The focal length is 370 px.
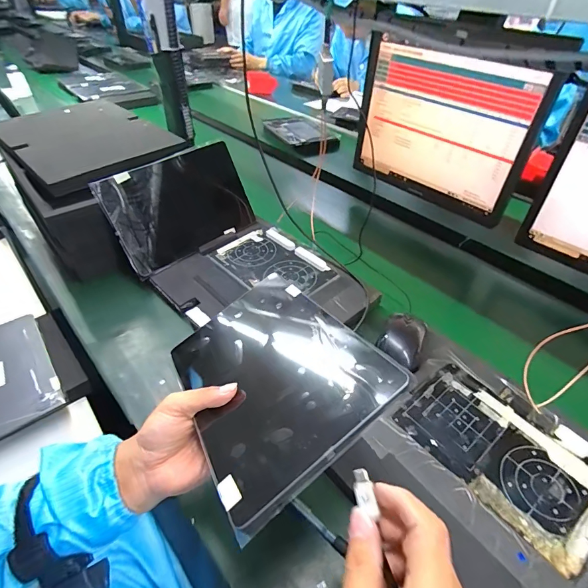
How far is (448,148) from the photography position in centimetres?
74.0

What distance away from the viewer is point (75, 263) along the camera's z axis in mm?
624

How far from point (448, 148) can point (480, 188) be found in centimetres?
10.4

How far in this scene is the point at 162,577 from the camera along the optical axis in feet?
1.614

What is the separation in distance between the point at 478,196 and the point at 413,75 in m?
0.267

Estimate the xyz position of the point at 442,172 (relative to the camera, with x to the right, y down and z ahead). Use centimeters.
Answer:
(30.1, -24.6, 75.7)

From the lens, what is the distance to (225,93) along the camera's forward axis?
1.573 meters

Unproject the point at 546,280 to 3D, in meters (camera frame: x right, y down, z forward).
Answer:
(0.470, -0.025, 0.694)

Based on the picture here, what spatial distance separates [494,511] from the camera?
0.380 m

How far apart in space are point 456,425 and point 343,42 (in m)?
1.603

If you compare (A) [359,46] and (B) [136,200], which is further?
(A) [359,46]

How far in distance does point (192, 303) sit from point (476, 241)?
58.2 centimetres

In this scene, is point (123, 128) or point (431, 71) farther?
point (123, 128)

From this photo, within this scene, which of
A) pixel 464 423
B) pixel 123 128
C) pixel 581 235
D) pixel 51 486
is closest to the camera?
pixel 51 486

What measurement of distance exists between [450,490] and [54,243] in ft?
2.143

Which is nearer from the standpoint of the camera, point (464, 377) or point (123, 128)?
point (464, 377)

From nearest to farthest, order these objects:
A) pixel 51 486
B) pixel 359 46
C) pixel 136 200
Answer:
pixel 51 486
pixel 136 200
pixel 359 46

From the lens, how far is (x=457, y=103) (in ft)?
2.254

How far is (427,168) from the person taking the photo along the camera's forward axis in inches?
30.61

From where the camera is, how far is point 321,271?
25.01 inches

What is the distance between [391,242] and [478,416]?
21.65 inches

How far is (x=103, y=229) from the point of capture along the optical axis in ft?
1.979

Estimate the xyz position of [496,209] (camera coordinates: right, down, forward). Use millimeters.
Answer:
(391, -164, 723)
